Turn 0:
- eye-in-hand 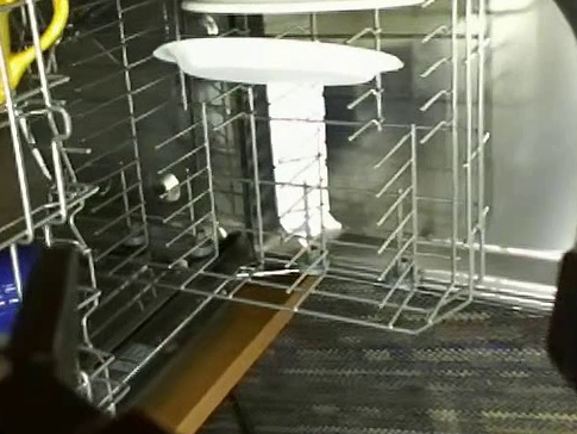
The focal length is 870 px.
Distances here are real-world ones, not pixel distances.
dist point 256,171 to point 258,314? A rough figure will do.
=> 17 cm.
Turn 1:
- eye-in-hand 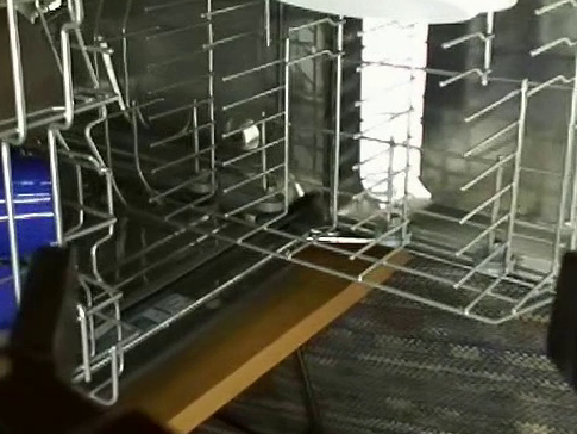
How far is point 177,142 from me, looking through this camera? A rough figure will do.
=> 104 cm.
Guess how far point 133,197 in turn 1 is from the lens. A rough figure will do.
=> 102 cm.
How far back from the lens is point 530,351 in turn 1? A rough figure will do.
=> 107 cm.
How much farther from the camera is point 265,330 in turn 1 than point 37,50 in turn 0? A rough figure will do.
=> 31 cm.
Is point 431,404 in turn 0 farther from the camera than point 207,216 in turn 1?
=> Yes.
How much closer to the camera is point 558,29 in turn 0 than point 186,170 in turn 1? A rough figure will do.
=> 19 cm.
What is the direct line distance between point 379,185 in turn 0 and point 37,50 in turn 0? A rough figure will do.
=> 50 cm.
